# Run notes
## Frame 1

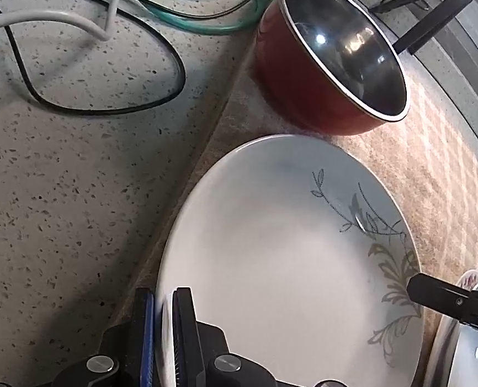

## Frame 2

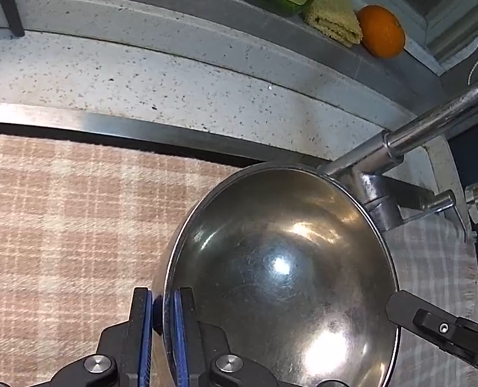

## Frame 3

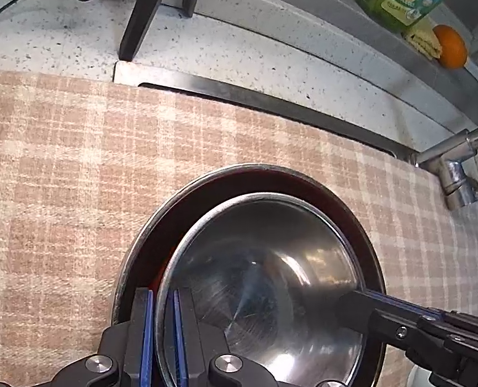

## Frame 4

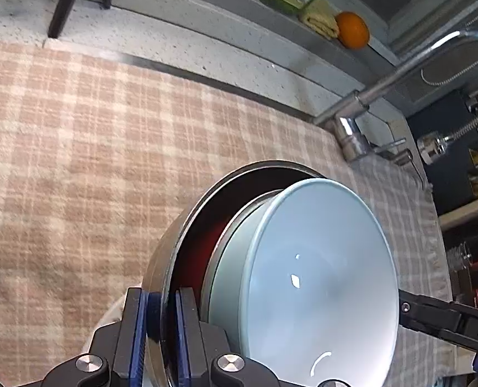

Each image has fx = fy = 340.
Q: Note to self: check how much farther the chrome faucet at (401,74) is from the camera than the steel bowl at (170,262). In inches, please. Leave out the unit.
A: 11.3
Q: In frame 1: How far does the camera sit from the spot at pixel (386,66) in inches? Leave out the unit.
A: 8.7
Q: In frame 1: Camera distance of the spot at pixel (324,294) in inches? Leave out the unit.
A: 7.6
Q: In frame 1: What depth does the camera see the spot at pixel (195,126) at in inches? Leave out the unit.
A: 8.6
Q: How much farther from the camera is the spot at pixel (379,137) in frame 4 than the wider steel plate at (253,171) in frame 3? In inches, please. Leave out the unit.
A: 21.8
